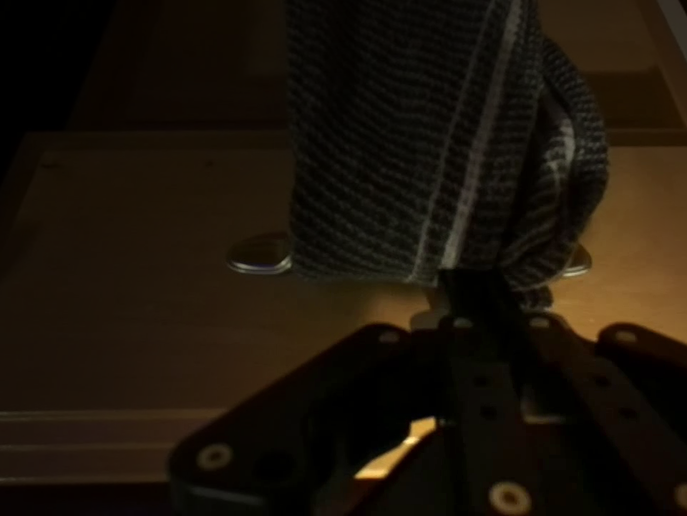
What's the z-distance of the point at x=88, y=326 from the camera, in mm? about 189 mm
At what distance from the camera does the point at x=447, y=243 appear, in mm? about 151 mm
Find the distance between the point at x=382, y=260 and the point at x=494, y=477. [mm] about 93 mm
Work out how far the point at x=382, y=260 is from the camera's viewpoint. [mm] about 158 mm
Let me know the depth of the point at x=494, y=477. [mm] about 71 mm
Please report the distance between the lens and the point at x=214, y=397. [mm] about 171 mm
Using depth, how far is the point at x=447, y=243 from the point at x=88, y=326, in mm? about 127 mm
